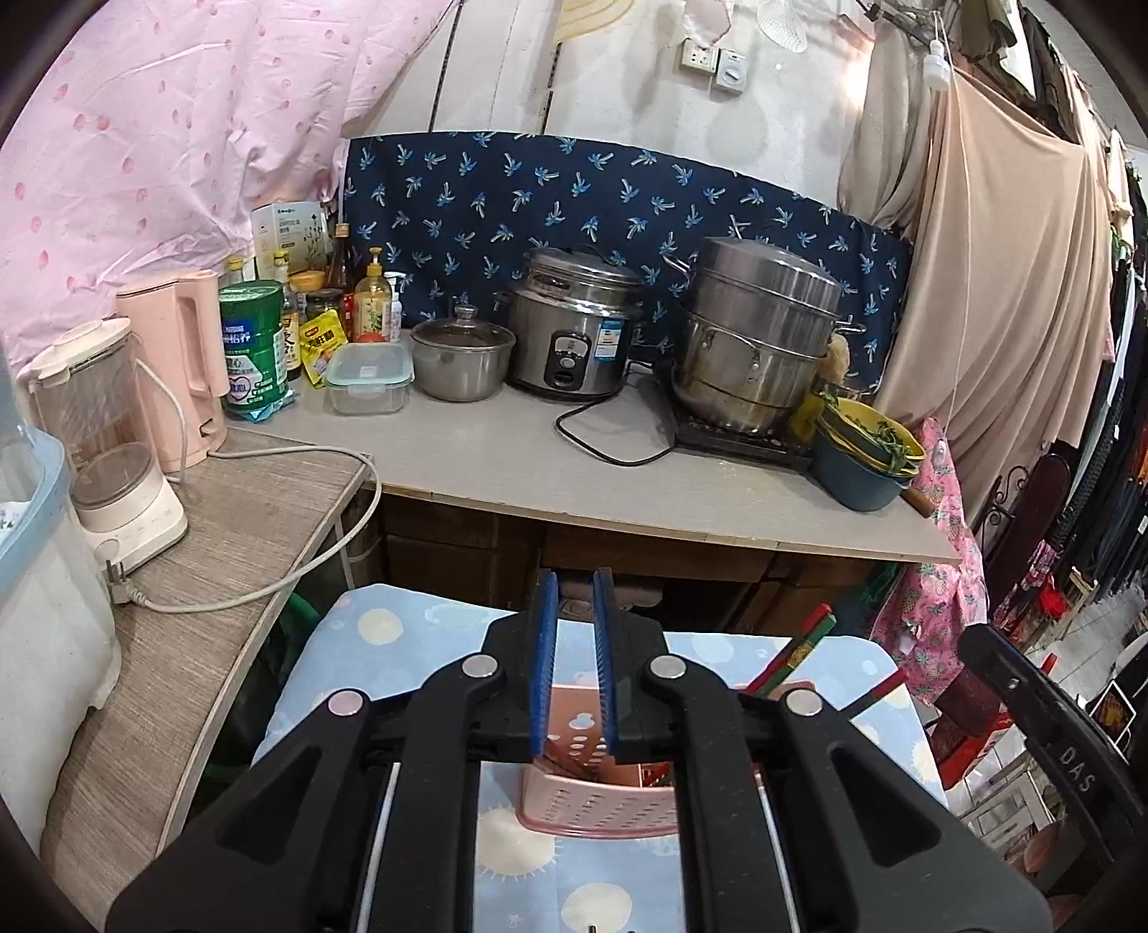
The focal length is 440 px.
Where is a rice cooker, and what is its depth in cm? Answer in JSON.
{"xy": [575, 309], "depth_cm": 71.5}
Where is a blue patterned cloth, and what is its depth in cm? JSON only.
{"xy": [452, 209], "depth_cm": 86.9}
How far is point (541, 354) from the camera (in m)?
0.759
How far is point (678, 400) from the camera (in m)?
0.793
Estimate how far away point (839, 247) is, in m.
0.857
